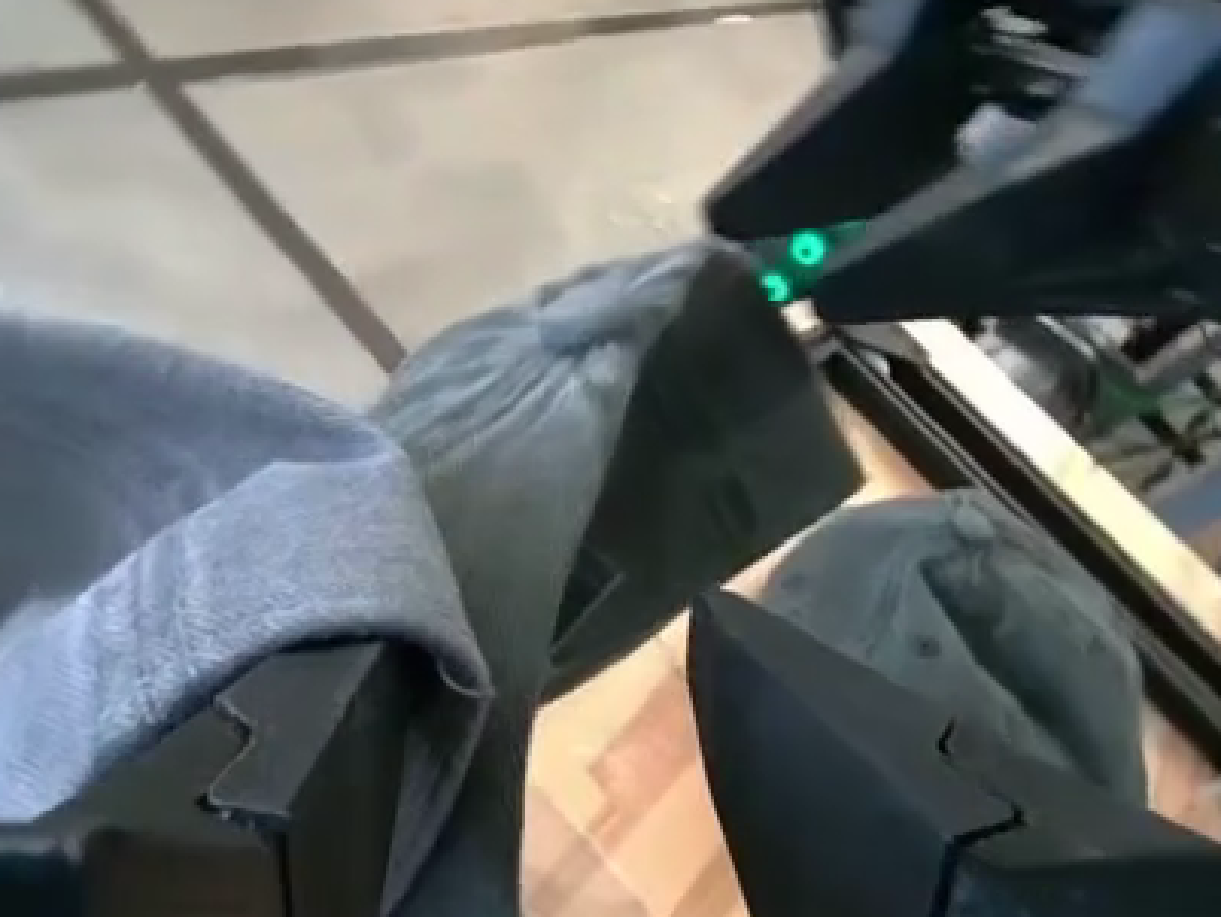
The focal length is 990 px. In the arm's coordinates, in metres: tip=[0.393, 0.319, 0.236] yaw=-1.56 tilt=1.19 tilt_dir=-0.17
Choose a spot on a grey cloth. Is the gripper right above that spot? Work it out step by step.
Grey cloth: at (933, 584)
Where the gripper would land: (531, 688)
Error right in the image ≈ 0.232 m
Error up in the image ≈ 0.176 m
Image right, in the arm's axes = (cos(yaw), sin(yaw)) = (cos(-1.56), sin(-1.56)) = (0.011, -1.000)
Image up, in the arm's axes = (-sin(yaw), cos(yaw)) = (1.000, 0.011)
Move = error right × image right + error up × image up = 0.232 × (0.011, -1.000) + 0.176 × (1.000, 0.011) = (0.179, -0.230) m
Goal = tip + move = (0.393, 0.319) + (0.179, -0.230) = (0.572, 0.089) m
Distance to move = √(0.179² + (-0.230)²) = 0.291 m
Lined up (within 0.02 m)? 0.291 ≥ 0.02, so no
